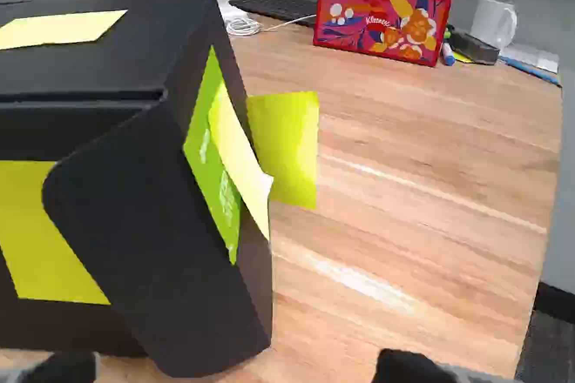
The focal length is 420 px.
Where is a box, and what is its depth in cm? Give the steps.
Pixel: (384, 20)
Opposite edges: (317, 6), (445, 29)
Apparent size = √((445 − 317)² + (29 − 6)²) = 130 px
Real size ≈ 22.4 cm
Depth = focal length × real size ÷ apparent size = 420 × 22.4 ÷ 130 = 72.4 cm
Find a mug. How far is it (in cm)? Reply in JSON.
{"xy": [496, 20], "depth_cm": 81.4}
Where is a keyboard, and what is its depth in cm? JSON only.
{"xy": [275, 5], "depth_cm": 98.5}
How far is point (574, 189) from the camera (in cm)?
102.8
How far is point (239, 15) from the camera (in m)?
0.869
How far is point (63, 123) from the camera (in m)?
0.150
